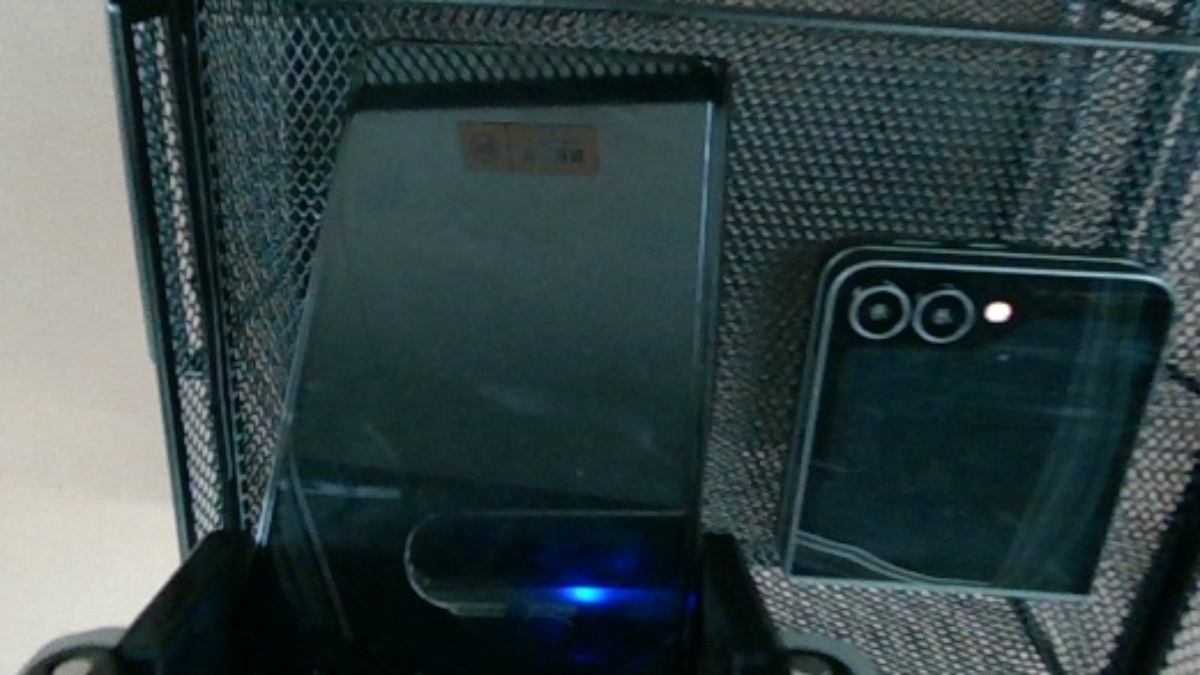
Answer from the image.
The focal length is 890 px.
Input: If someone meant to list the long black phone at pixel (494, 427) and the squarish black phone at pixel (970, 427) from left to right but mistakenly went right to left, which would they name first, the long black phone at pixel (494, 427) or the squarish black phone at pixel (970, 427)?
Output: The squarish black phone.
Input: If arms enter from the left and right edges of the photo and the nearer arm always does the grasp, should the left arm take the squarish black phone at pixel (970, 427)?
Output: No.
